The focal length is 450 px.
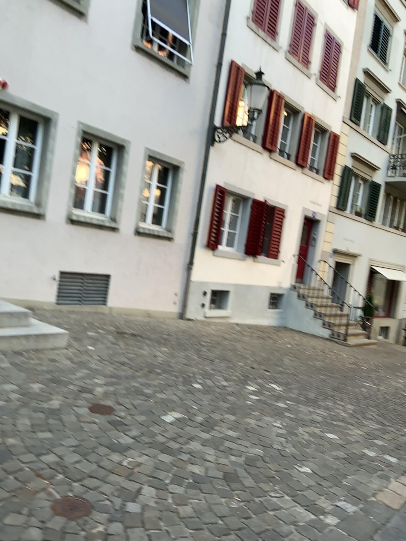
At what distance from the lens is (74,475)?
7.66ft

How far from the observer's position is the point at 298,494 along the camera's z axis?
2633 mm

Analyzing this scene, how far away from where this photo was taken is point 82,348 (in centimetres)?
483

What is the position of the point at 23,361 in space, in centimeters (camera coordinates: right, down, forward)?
(-155, 84, 393)

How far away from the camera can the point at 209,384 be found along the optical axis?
4555 millimetres

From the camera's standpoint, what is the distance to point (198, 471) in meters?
2.65

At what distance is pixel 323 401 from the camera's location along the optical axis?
478 centimetres

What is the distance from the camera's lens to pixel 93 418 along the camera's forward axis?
3.09 m

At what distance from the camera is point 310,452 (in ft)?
10.8

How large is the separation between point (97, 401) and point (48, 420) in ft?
1.81

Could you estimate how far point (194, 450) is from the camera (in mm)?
2926

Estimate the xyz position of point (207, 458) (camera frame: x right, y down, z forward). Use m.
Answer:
(0.03, 1.22, 2.84)

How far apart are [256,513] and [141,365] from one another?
8.40 ft

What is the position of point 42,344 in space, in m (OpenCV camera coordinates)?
(-1.61, 0.81, 4.56)

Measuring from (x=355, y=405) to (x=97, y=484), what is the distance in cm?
339
